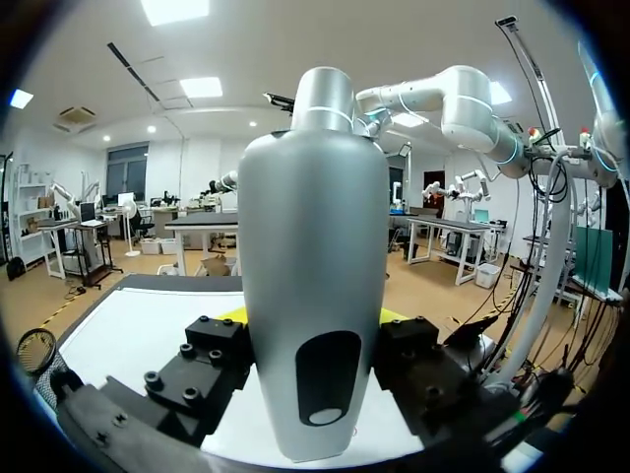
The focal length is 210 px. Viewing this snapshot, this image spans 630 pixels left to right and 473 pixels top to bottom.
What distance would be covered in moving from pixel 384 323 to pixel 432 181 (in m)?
6.534

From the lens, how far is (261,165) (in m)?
0.063

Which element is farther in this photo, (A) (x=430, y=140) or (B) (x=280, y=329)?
(A) (x=430, y=140)

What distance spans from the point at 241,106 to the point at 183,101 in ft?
3.532

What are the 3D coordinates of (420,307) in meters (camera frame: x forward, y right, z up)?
(1.753, 1.039, -0.767)

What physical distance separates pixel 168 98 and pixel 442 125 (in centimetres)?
368.2

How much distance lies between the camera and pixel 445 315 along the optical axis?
5.068 feet

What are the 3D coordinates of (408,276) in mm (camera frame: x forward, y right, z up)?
(2602, 1274, -638)

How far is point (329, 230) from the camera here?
62mm

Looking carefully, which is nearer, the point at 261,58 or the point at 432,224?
the point at 261,58

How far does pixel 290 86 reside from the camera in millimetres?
2524

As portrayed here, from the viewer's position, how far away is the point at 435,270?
109.09 inches

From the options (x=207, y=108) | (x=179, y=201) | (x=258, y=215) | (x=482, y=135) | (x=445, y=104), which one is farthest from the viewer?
(x=179, y=201)

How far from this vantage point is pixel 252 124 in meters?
3.872

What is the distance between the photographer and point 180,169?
13.955ft

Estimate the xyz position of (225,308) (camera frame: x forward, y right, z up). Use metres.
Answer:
(0.371, -0.179, -0.160)

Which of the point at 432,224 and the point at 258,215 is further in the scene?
the point at 432,224

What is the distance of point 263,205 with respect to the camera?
0.064 metres

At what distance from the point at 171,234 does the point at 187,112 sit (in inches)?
88.76

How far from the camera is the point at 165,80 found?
1.683 m

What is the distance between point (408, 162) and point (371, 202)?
5.211 meters

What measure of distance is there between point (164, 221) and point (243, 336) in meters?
4.154

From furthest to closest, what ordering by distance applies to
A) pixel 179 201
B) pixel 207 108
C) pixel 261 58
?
1. pixel 179 201
2. pixel 207 108
3. pixel 261 58
